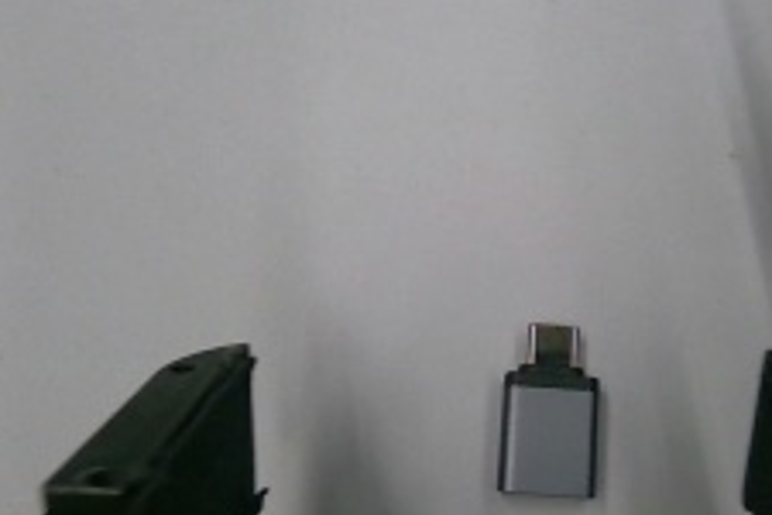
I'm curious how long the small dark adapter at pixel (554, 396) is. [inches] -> 1.0 inches
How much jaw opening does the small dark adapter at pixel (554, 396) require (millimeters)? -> 14 millimeters
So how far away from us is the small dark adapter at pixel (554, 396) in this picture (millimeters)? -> 114 millimeters
